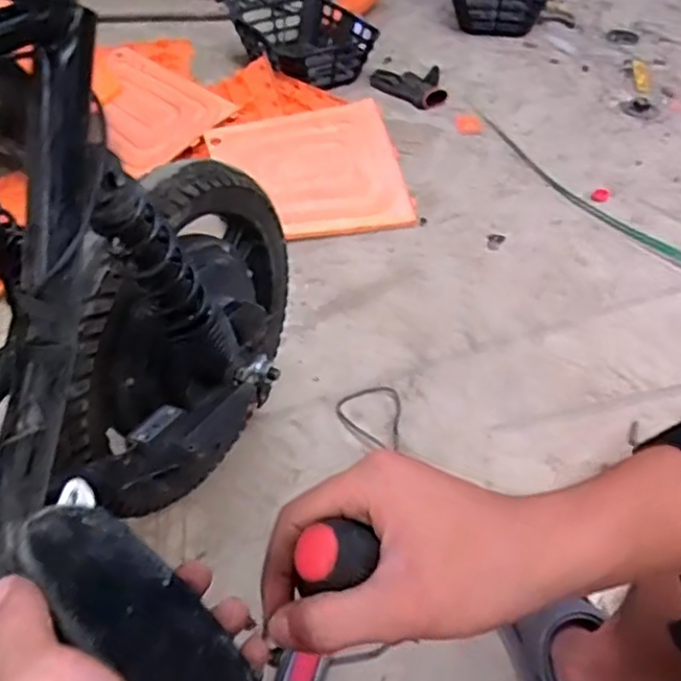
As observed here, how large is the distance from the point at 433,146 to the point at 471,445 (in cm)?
74.4

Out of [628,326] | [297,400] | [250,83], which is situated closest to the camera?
[297,400]

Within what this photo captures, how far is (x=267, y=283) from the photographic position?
851 millimetres

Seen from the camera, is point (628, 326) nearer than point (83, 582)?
No

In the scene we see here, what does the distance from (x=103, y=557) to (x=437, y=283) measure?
90.1 centimetres

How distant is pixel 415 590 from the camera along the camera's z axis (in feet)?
0.835

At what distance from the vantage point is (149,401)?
0.664 meters

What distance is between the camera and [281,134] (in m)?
1.225

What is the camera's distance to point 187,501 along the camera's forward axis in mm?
825

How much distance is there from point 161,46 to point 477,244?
0.886m

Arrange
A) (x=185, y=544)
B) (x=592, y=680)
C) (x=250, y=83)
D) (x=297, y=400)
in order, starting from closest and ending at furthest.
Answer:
(x=592, y=680), (x=185, y=544), (x=297, y=400), (x=250, y=83)

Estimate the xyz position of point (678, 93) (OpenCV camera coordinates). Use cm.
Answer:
(79.5, -58.1, 162.8)

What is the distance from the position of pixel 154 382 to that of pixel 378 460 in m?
0.409

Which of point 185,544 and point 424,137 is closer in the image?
point 185,544

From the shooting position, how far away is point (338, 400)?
3.075ft

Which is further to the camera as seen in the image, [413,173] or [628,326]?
[413,173]

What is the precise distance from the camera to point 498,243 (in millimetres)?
1196

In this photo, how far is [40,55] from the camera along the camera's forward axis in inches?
14.19

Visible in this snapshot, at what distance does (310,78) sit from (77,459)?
1212 millimetres

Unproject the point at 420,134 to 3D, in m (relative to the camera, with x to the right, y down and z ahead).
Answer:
(0.167, -0.432, 1.451)

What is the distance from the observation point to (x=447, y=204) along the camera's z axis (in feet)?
4.132

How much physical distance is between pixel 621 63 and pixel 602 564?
1.812 meters

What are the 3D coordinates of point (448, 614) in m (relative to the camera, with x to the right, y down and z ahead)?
(0.040, 0.101, 0.255)
